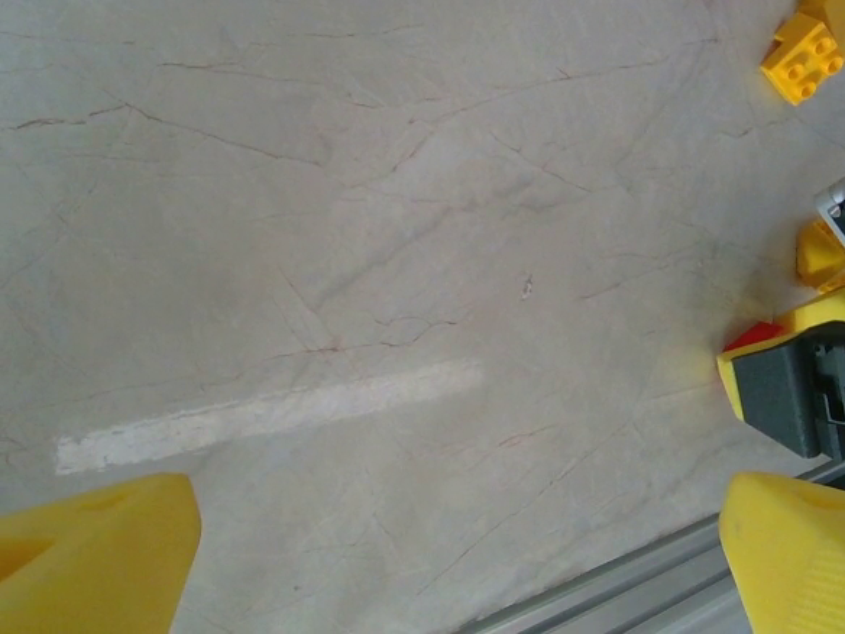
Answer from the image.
- up-down alignment to the yellow brick seen at column 805, row 55, tool frame: 53 mm up.
- lateral correction for the yellow brick seen at column 805, row 55: Right.
- the yellow brick seen at column 805, row 55 ahead of fingertips along the approach axis: 245 mm.
